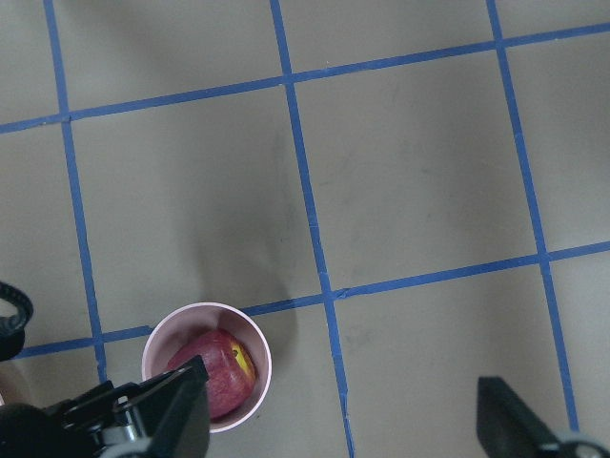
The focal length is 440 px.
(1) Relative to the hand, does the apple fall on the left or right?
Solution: left
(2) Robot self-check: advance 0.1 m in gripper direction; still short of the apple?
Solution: yes
